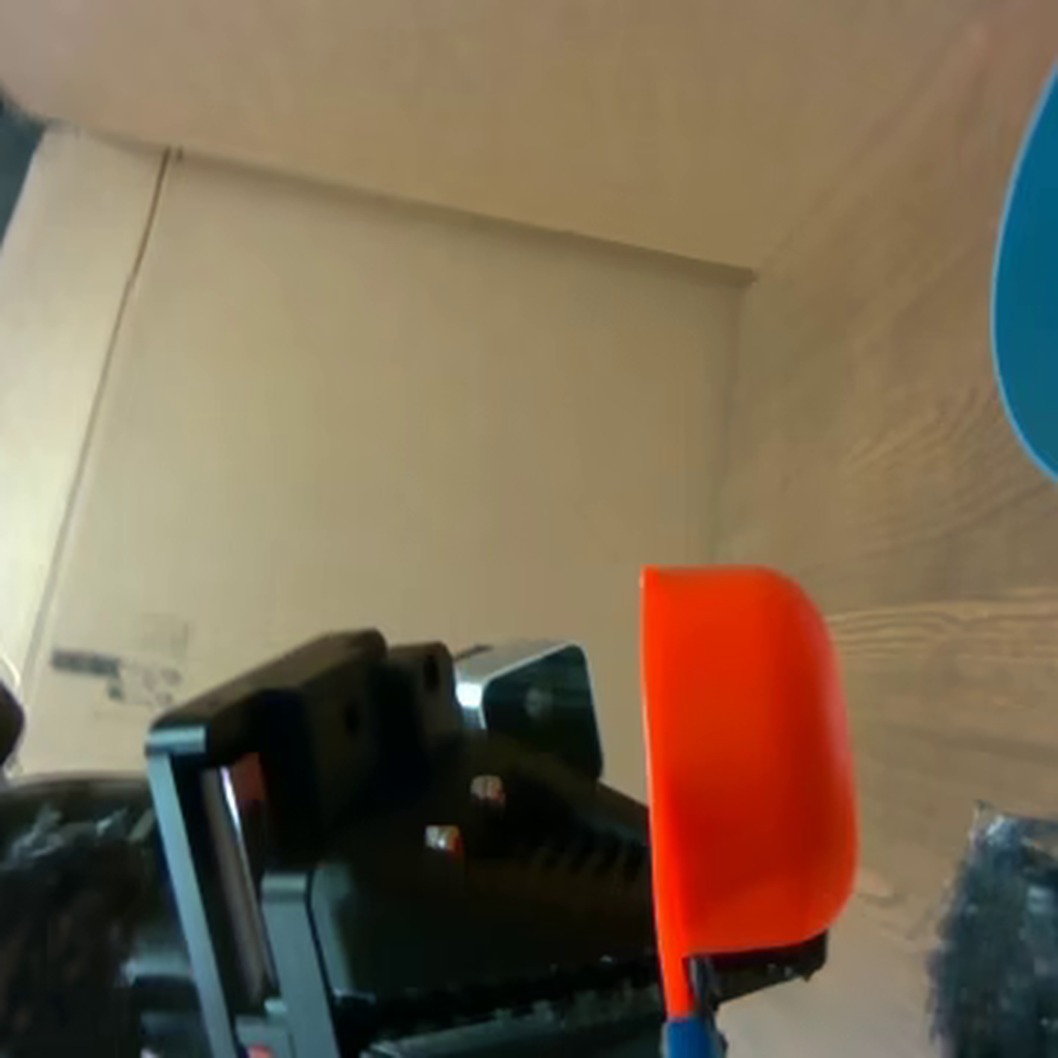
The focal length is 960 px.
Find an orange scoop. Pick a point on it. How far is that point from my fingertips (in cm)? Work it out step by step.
Where the fingertips would meet: at (554, 874), depth ~ 9.5 cm
Orange scoop: at (745, 700), depth ~ 13.6 cm
Forward = object depth - fingertip depth = 13.6 - 9.5 = 4.1 cm
Right of the fingertips ~ 2.7 cm
Down from the fingertips ~ -1.0 cm
Total distance = sqrt(forward**2 + right**2 + down**2) = sqrt(4.1**2 + 2.7**2 + (-1.0)**2) = 5.0 cm
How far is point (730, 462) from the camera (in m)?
1.006
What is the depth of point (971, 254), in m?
0.557
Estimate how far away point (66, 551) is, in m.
0.916
